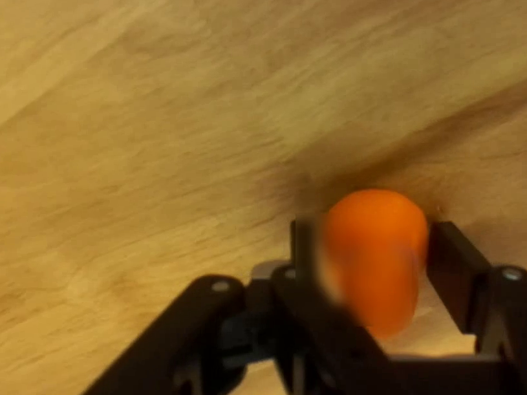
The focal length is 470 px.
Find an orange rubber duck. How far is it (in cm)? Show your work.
Location: (377, 257)
Endpoints: (358, 191), (409, 322)
Span in the image = √((409 − 358)² + (322 − 191)²) = 141 px
True span ≈ 4.5 cm
Distance = focal length × true span ÷ span in the image = 470 × 4.5 ÷ 141 = 15.0 cm
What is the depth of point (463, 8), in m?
0.136
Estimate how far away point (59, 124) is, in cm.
17.3
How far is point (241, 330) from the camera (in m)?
0.114
